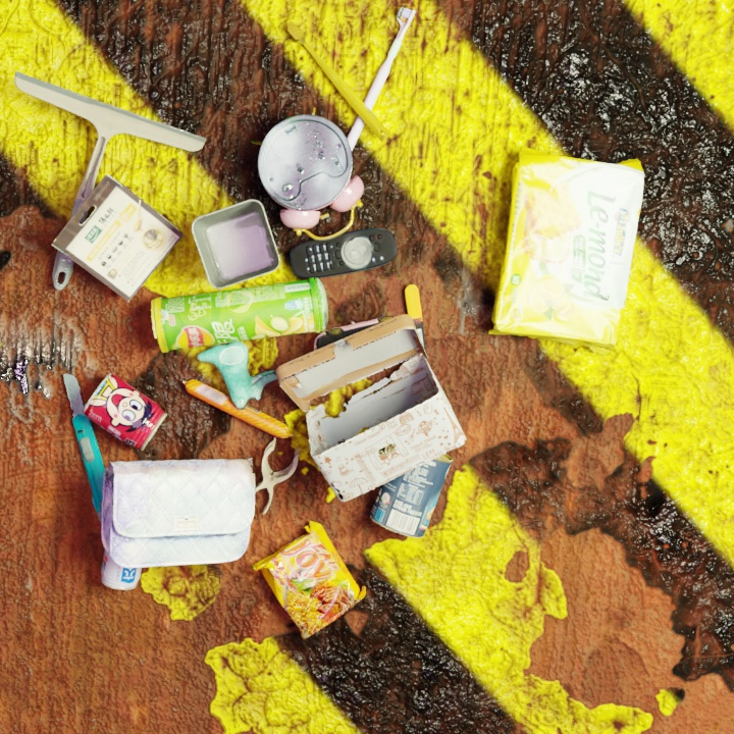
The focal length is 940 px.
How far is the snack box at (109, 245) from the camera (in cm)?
118.3
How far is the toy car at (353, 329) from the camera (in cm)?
121.1
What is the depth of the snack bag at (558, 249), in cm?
116.8
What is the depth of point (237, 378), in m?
1.21
